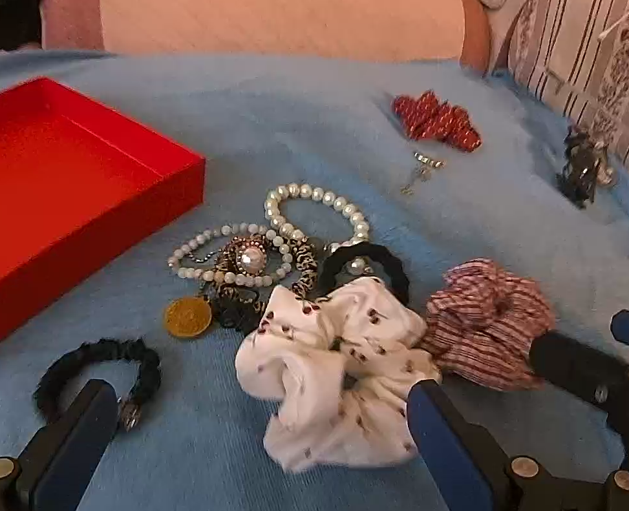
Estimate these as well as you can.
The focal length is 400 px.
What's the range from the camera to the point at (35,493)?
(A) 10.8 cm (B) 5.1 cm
B
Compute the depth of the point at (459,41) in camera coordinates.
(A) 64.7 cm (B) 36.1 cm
A
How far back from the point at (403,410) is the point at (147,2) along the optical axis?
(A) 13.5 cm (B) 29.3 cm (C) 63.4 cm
B
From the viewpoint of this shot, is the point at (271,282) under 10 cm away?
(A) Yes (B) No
B
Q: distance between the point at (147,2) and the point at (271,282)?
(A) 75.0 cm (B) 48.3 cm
B
